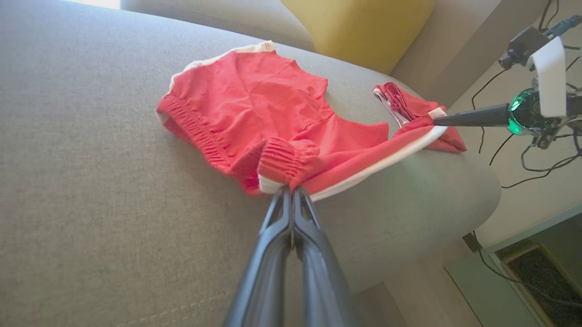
how much deeper in the frame is the spot at (307, 53) than the spot at (283, 86)
Report lengths in mm.
Answer:
202
Please report the distance between the lens and the spot at (169, 144). Report lengths in mm.
Answer:
207
Give me the range from the camera to the spot at (118, 262). Report lengths in mm.
Answer:
149
Nearer to camera: the spot at (231, 204), or the spot at (205, 272)?
Answer:
spot at (205, 272)
How far is the spot at (283, 86) to the spot at (118, 262) in mm?
Answer:
255
Tell me the distance from the viewpoint to the spot at (343, 23). Report lengths in mm.
Answer:
723
